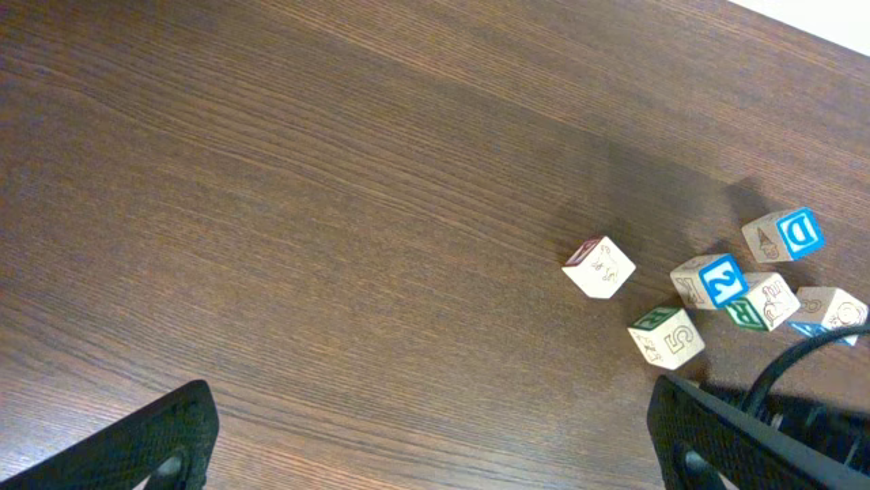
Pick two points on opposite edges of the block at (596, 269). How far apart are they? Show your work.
True size ≈ 3.5 cm
Edges: (580, 286), (617, 249)
Size in pixels = √((617 − 580)² + (286 − 249)²) = 52 px
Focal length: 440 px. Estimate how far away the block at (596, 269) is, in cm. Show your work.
Distance from the camera = focal length × true size ÷ size in pixels = 440 × 3.5 ÷ 52 = 29.6 cm
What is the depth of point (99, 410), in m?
0.28
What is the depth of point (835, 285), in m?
0.35
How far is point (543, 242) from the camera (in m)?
0.32
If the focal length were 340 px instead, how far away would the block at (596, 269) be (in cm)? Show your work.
Distance from the camera = focal length × true size ÷ size in pixels = 340 × 3.5 ÷ 52 = 22.9 cm
